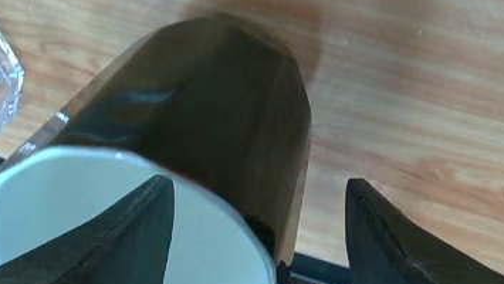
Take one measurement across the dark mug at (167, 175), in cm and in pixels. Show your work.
Physical size ~ 7.1 cm
Endpoints: (66, 107), (290, 259)
Apparent size = sqrt((290 - 66)**2 + (259 - 107)**2) = 271 px
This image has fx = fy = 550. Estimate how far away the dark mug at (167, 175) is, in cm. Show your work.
Depth = focal length * physical size / apparent size = 550 * 7.1 / 271 = 14.4 cm
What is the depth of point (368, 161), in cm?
24.8
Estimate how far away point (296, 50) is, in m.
0.226
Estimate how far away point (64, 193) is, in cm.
13.6
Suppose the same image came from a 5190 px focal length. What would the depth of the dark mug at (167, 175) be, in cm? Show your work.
Depth = focal length * physical size / apparent size = 5190 * 7.1 / 271 = 136.0 cm
